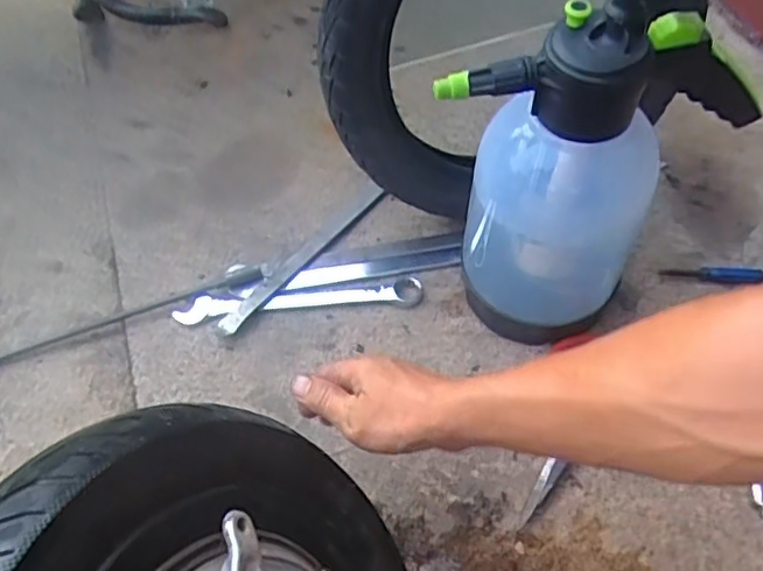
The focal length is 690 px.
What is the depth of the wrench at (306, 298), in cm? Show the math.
Edge pixels: (171, 312), (424, 292)
Actual size parallel to the image plane ≈ 25.4 cm
Size in pixels = √((424 - 171)² + (312 - 292)²) = 254 px
Distance from the camera = focal length × actual size / size in pixels = 690 × 25.4 / 254 = 69.0 cm
